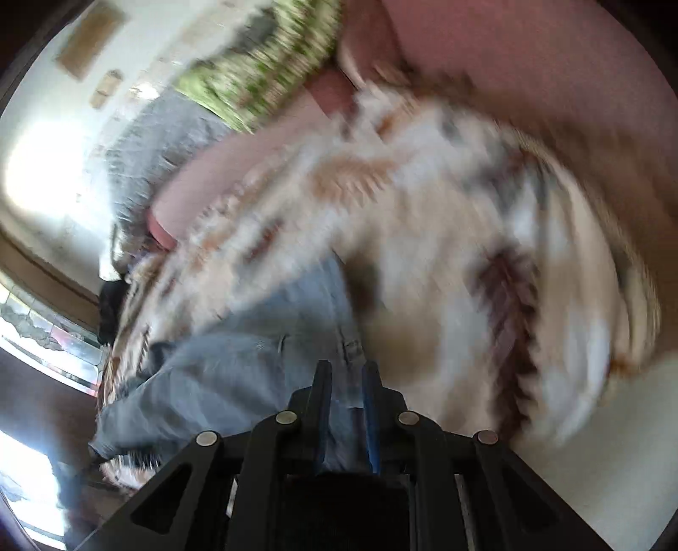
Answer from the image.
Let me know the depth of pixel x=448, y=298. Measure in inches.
7.6 in
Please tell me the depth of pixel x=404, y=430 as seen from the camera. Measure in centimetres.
7.2 cm
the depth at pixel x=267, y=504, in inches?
1.7 in
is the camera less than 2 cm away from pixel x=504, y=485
nope
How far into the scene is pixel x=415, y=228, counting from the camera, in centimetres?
24.4 cm
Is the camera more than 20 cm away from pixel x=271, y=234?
yep
